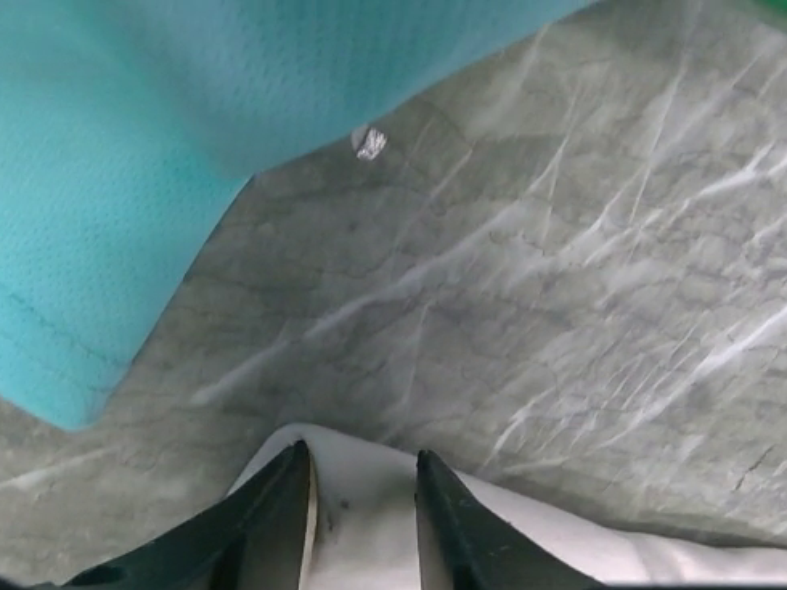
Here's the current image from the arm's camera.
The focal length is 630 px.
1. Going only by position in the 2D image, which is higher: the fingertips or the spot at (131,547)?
The fingertips.
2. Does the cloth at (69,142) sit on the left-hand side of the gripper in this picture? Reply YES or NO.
YES.
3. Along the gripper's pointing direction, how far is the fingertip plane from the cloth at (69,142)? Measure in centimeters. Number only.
1.0
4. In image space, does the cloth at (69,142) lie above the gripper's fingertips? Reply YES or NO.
YES.
